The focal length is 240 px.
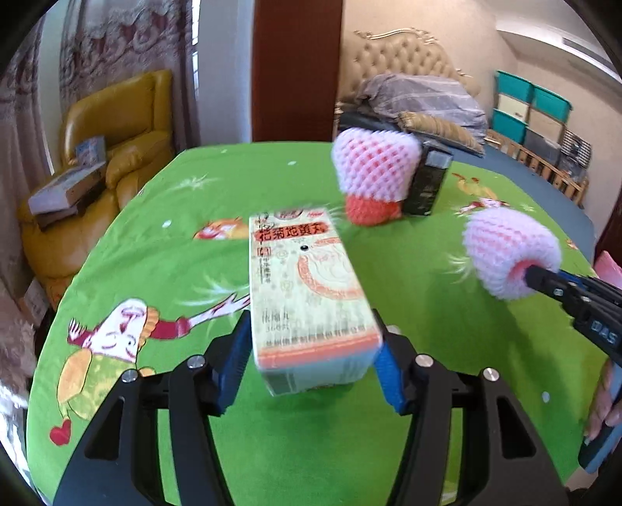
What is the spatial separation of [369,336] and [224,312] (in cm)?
10.7

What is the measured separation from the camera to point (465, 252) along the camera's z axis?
0.21 meters

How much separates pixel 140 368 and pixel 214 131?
1.48 metres

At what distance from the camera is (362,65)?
1459 millimetres

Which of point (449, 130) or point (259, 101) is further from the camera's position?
point (449, 130)

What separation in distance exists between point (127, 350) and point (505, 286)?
27.8 cm

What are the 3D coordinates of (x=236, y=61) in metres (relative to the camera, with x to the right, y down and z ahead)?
(-0.416, -1.078, 0.960)

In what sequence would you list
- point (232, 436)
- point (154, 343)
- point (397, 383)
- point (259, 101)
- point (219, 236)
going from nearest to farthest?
point (397, 383), point (232, 436), point (154, 343), point (219, 236), point (259, 101)

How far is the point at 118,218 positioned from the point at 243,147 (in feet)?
0.86

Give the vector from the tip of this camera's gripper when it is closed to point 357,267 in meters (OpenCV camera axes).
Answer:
(0.037, -0.025, 0.058)

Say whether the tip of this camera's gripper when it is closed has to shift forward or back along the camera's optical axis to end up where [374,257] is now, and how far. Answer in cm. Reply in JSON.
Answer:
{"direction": "forward", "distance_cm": 6.8}

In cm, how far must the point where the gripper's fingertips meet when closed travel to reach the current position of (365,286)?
6.2

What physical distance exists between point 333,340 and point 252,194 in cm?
22.5

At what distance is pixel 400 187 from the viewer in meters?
0.20

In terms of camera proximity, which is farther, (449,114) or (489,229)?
(449,114)

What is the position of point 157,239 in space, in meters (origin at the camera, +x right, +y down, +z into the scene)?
(-0.156, -0.017, 0.208)

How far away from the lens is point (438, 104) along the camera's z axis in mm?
1370

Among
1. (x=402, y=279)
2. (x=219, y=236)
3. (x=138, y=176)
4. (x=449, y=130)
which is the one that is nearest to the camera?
(x=402, y=279)

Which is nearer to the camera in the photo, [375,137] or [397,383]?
[397,383]

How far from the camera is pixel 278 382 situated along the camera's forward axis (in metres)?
0.09

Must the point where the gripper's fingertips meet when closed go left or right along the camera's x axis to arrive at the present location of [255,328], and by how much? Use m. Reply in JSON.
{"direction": "left", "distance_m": 0.022}

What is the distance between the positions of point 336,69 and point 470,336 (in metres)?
0.78

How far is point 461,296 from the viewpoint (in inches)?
6.67

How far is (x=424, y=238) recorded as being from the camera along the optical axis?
0.22 meters

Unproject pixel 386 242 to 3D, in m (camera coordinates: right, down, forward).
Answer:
(0.070, -0.012, 0.214)

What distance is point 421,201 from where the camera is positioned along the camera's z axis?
0.781 feet

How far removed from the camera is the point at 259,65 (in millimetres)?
513
